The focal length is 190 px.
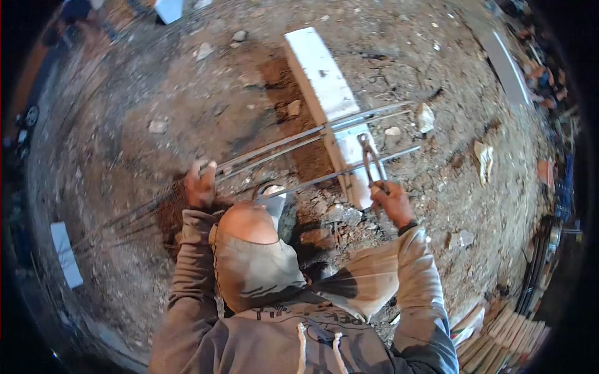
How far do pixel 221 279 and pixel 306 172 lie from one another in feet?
1.64

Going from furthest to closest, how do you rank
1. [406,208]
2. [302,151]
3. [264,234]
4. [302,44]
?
[302,151] → [302,44] → [406,208] → [264,234]

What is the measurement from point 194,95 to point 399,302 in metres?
1.02

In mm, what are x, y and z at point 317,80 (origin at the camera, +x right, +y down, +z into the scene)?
(66, -287, 488)

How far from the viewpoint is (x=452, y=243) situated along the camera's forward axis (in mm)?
686

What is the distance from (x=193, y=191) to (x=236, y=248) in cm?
18.3

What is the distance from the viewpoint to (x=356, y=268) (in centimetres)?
49.6

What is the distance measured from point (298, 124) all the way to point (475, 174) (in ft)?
3.13

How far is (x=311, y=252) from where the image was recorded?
2.296ft

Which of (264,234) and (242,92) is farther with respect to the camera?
(242,92)

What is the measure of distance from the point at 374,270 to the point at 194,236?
0.47m

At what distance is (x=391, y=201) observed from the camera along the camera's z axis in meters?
0.39

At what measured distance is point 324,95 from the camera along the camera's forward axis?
489 millimetres

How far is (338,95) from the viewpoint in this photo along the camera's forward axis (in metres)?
0.49

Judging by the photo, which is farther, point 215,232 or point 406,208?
point 406,208

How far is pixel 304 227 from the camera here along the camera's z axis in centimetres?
70.4

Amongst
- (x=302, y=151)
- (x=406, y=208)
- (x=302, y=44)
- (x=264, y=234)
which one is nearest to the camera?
(x=264, y=234)

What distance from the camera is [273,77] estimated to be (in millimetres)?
705

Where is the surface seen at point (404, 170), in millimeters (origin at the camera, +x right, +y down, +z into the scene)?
(456, -48, 703)

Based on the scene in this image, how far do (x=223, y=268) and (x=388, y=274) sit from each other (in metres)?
0.43

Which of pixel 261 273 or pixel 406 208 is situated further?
pixel 406 208

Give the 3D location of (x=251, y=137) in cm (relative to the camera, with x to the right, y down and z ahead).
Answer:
(-16.6, -17.2, 71.4)

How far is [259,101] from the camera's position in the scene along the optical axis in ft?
2.32
